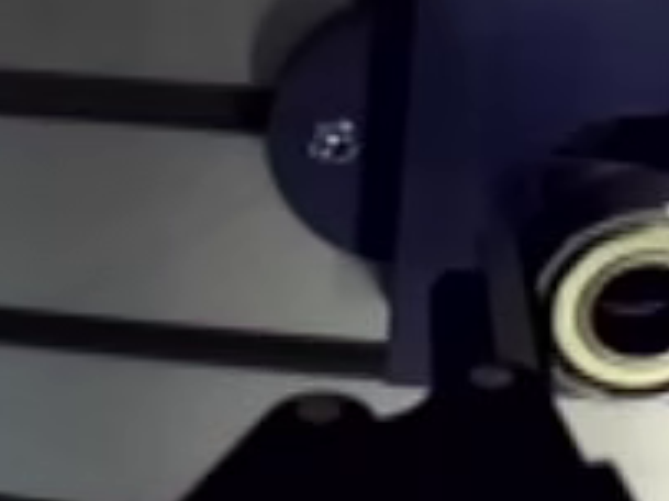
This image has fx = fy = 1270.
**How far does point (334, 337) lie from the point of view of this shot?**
24.5 centimeters

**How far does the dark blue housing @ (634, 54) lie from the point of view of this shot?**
17.9 centimeters

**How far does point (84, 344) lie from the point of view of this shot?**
24.8 centimeters

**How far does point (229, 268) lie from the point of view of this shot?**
23.2 centimeters

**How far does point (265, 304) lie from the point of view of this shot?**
23.5 centimeters

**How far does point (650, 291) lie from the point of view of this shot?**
17.9 centimeters

